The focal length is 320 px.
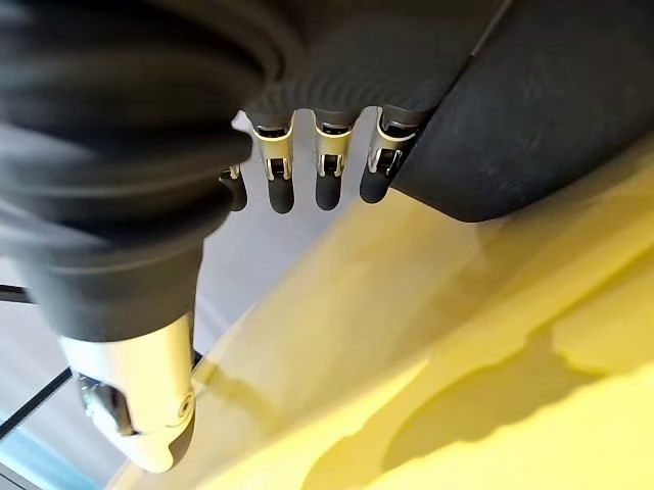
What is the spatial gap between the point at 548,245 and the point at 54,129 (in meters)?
0.11

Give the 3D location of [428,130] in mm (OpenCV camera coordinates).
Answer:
(34, -37, 92)

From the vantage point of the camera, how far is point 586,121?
77 mm

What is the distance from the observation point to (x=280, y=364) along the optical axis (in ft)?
0.55

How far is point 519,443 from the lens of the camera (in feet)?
0.20

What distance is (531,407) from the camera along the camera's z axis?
0.06 m

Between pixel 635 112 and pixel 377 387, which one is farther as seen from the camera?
pixel 377 387

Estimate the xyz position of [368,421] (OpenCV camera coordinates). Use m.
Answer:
(0.017, 0.048, 0.096)

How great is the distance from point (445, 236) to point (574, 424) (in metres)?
0.08

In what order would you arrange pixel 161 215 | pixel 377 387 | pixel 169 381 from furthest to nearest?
pixel 377 387 → pixel 169 381 → pixel 161 215

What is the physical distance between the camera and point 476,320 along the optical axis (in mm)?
88

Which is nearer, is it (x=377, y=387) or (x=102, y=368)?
(x=102, y=368)

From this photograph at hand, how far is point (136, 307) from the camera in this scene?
0.06m

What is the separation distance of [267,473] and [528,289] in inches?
4.25

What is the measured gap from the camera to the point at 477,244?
10.8cm

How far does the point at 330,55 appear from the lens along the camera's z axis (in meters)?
0.06

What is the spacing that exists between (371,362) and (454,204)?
6.3 centimetres

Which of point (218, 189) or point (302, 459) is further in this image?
point (302, 459)

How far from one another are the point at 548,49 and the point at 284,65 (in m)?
0.06

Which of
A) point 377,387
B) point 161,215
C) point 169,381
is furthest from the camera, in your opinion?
point 377,387

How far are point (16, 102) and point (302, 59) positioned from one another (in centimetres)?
4.6

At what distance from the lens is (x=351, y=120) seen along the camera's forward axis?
123mm

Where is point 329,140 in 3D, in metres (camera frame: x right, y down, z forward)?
(0.008, -0.051, 0.137)
